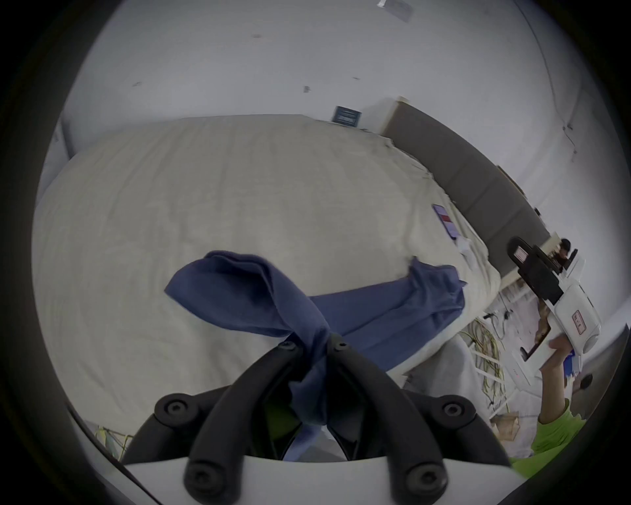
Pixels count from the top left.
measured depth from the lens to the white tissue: 0.524 m.
